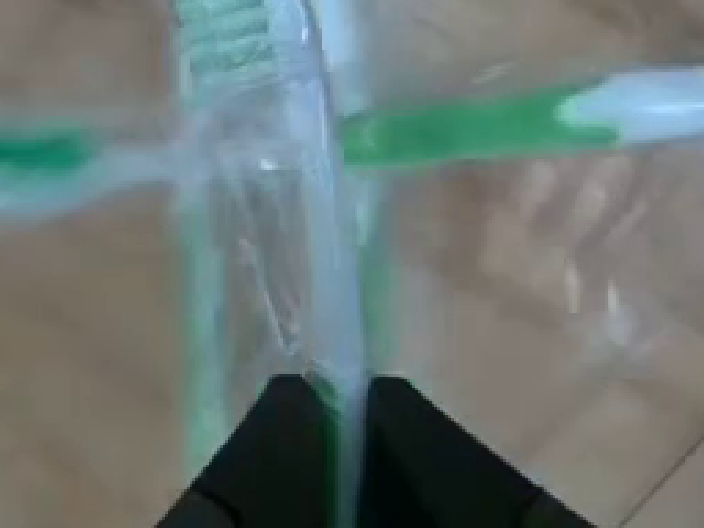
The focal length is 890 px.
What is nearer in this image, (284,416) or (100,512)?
(284,416)

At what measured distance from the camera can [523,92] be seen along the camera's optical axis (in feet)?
0.637

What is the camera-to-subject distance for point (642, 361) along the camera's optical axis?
212 millimetres

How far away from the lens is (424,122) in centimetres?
19.3

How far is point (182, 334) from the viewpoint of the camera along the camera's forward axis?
0.650 ft

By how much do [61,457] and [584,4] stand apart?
15.3 centimetres

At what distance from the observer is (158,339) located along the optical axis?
19.9cm

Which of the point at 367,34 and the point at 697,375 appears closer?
the point at 367,34

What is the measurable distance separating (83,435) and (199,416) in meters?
0.028

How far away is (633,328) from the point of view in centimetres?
21.0

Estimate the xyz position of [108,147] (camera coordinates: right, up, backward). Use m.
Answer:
(-0.053, 0.025, -0.189)

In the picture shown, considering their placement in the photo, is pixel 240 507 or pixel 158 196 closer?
pixel 240 507

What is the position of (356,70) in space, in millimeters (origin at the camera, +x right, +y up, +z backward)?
(0, 41, -190)

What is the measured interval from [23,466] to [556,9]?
0.156 m

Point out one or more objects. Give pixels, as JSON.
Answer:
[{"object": "green toothbrush", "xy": [312, 149]}]

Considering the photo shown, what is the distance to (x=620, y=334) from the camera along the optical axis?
210 mm

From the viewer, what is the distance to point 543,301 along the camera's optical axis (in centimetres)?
20.6

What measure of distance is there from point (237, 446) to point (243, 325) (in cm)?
11.1
